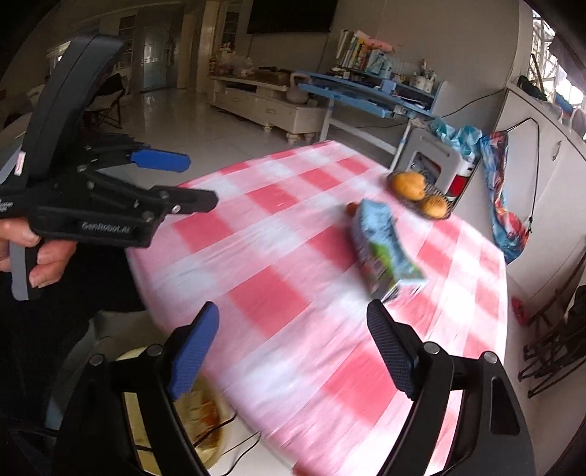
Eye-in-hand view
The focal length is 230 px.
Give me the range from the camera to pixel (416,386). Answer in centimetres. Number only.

5.7

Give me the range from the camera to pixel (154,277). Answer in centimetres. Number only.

18.4

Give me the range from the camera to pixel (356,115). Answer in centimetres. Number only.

139.3

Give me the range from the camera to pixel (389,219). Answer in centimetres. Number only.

24.5

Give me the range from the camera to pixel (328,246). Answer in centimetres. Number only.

26.1

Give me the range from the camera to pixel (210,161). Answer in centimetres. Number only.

125.8

